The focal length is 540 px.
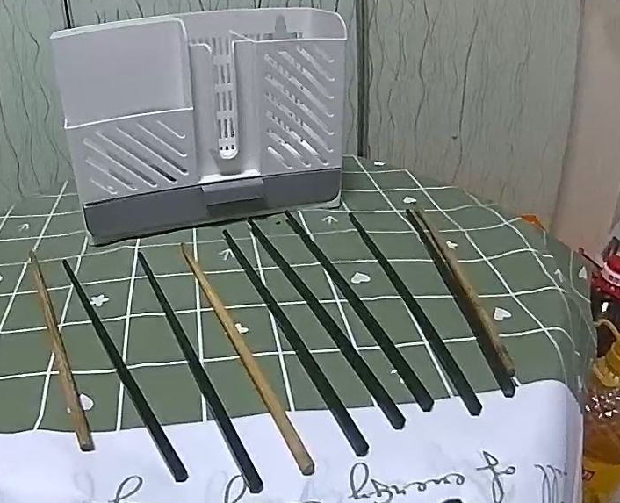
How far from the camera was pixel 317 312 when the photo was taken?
14.31 inches

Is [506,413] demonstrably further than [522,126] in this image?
No

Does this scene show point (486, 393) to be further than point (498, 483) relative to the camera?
Yes

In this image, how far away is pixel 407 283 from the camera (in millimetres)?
405

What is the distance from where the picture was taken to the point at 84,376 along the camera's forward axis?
30.0 cm

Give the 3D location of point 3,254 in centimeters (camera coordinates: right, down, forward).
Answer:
(-26.9, -0.7, 42.6)

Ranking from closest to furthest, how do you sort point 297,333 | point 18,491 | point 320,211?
point 18,491, point 297,333, point 320,211

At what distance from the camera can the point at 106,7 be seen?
729 millimetres

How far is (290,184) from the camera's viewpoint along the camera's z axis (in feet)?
1.600

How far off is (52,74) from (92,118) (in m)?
0.441

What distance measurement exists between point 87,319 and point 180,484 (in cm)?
15.9

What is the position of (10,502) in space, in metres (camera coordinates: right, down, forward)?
(-0.144, 0.120, 0.212)

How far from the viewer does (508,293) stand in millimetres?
406

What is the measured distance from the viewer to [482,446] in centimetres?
26.8

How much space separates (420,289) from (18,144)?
2.328 feet

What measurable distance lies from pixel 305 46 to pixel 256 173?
0.120 meters

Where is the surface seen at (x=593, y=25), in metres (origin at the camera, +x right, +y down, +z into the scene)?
(0.537, -0.438, 0.842)

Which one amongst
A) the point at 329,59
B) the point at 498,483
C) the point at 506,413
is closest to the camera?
the point at 498,483

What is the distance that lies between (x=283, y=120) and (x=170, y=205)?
12.1 centimetres

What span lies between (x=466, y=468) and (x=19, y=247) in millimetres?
408

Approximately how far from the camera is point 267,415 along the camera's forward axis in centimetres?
28.2

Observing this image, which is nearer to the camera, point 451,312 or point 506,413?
point 506,413

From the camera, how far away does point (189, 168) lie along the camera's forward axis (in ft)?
1.460
